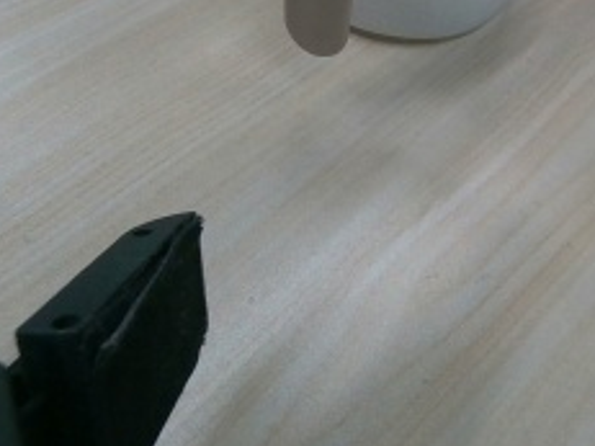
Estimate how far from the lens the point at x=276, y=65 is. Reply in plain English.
Somewhere near 0.173m.

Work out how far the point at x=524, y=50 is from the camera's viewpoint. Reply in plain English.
Looks like 0.174m.

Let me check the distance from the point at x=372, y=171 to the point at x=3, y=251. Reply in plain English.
Looks like 0.092m.

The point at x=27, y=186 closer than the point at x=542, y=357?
No.

